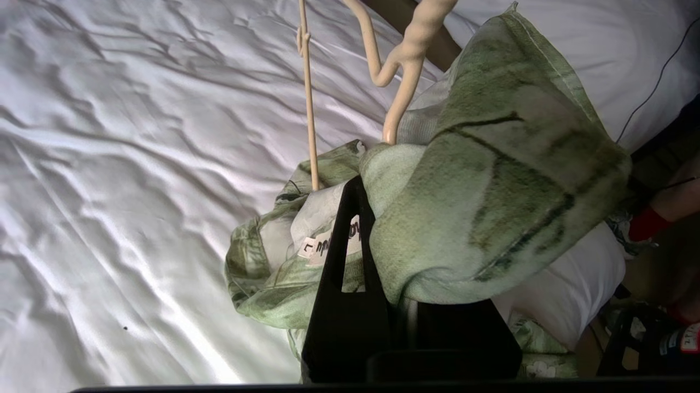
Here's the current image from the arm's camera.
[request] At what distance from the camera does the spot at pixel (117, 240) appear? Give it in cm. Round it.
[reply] 35 centimeters or so.
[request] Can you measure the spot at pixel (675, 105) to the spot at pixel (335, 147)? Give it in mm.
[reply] Just about 989 millimeters.
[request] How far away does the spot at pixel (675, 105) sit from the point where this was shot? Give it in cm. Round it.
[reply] 91 centimeters.
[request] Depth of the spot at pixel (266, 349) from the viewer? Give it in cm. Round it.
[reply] 33 centimeters from the camera.
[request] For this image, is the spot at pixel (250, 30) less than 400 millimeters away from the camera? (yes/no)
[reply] No
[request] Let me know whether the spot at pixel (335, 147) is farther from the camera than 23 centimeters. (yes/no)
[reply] Yes
